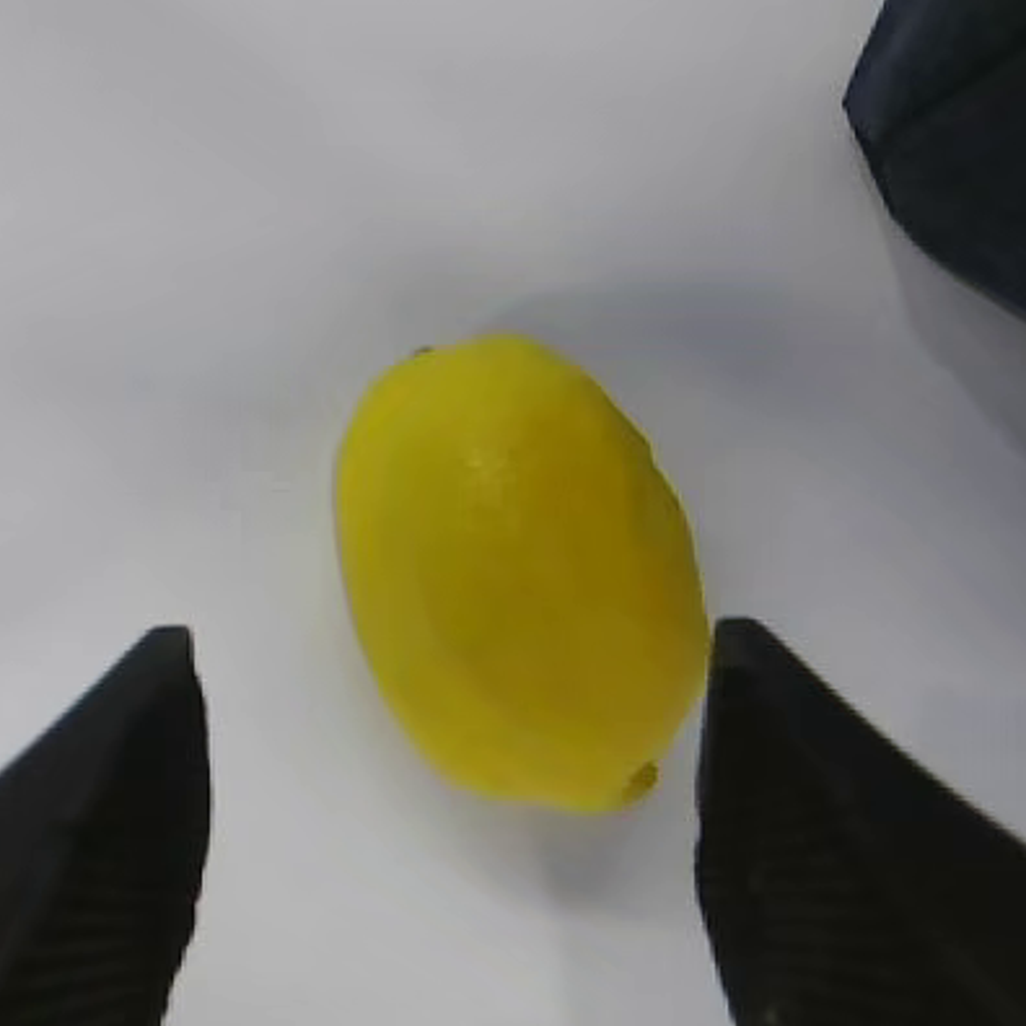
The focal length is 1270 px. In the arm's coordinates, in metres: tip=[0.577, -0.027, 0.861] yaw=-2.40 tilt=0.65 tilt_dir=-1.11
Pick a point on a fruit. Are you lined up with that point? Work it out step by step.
Fruit: pixel (522, 571)
Where the gripper would land if lowered straight down: (326, 704)
Offset right in the picture ≈ 0.020 m
Offset up in the picture ≈ 0.017 m
Picture right, in the arm's axes = (cos(yaw), sin(yaw)) = (cos(-2.40), sin(-2.40)) = (-0.737, -0.675)
Picture up, in the arm's axes = (-sin(yaw), cos(yaw)) = (0.675, -0.737)
Move = offset right * picture right + offset up * picture up = 0.020 * (-0.737, -0.675) + 0.017 * (0.675, -0.737) = (-0.003, -0.026) m
New position = tip + move = (0.577, -0.027) + (-0.003, -0.026) = (0.574, -0.053) m
Distance to move = sqrt((-0.003)^2 + (-0.026)^2) = 0.026 m
Lined up (within 0.02 m)? 0.026 >= 0.02, so no
